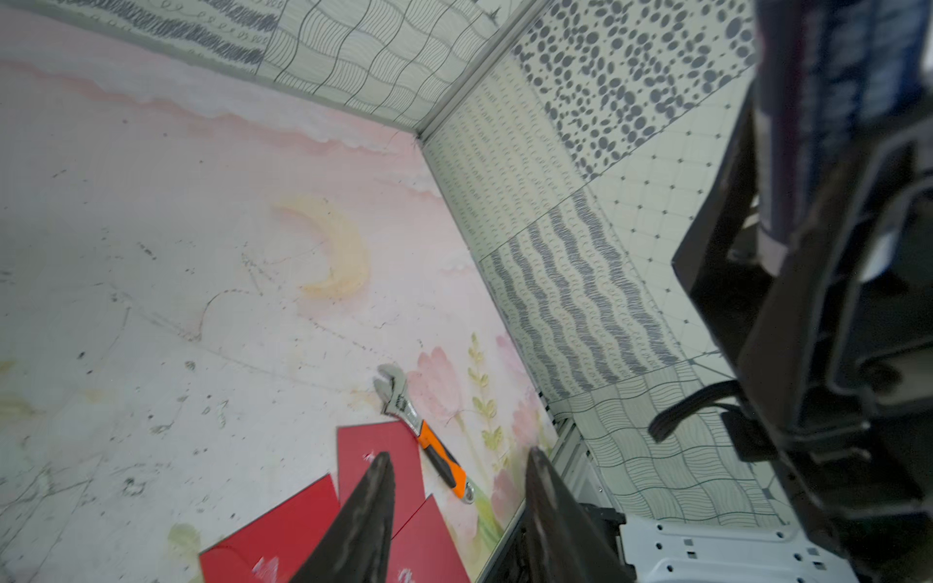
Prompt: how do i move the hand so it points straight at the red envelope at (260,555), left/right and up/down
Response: Left 16.5 centimetres; down 22.2 centimetres.

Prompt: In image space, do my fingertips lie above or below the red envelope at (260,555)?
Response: Above.

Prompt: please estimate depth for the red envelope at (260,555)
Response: 27.0 centimetres.

